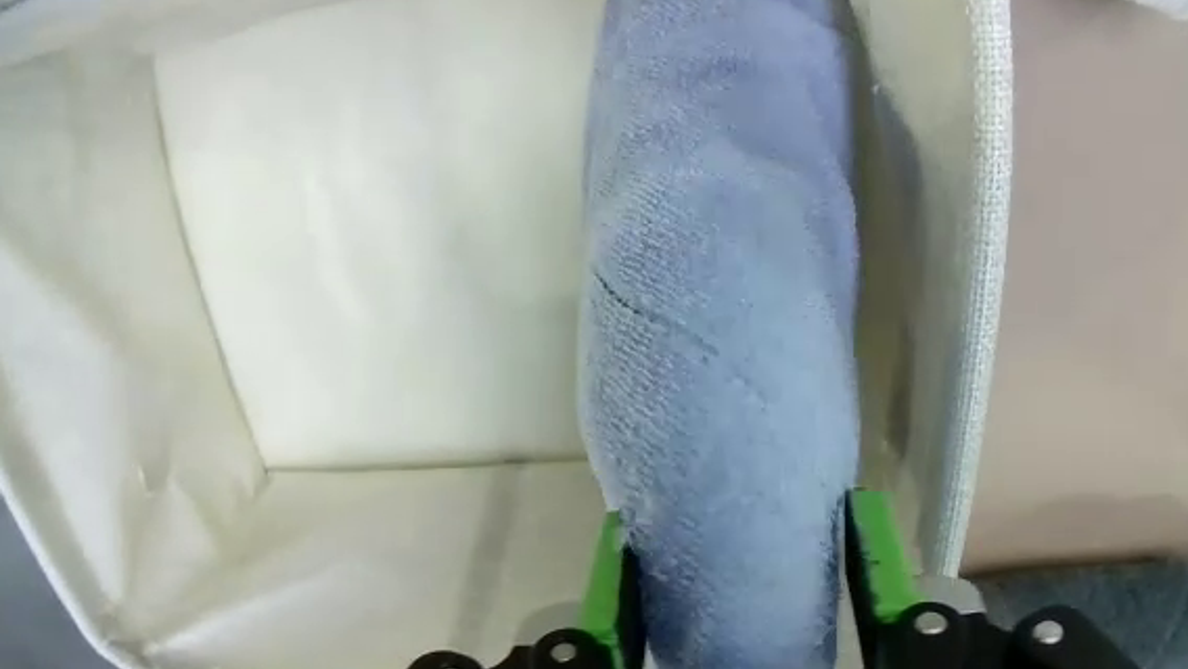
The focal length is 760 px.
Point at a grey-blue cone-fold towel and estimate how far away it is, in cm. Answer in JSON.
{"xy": [722, 304], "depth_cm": 12.9}
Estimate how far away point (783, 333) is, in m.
0.131
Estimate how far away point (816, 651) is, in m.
0.125
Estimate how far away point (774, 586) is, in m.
0.124
